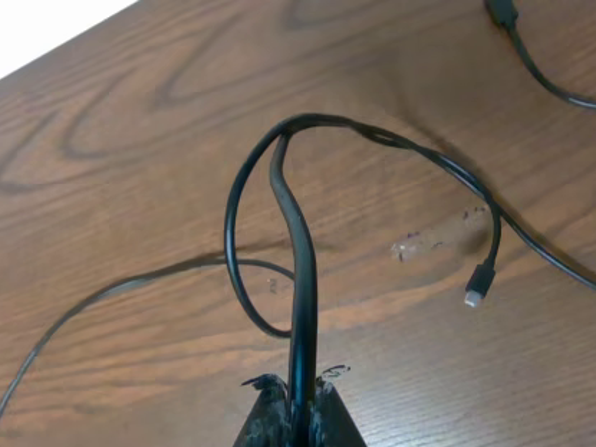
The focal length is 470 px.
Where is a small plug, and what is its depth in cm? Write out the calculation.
Pixel: (483, 278)
Edge pixels: (468, 305), (488, 265)
Size in the image = √((488 − 468)² + (305 − 265)²) = 45 px
Physical size ≈ 3.2 cm
Depth = focal length × physical size ÷ size in the image = 470 × 3.2 ÷ 45 = 33.4 cm
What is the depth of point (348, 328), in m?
0.353
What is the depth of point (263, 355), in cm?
37.0
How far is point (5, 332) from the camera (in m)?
0.444
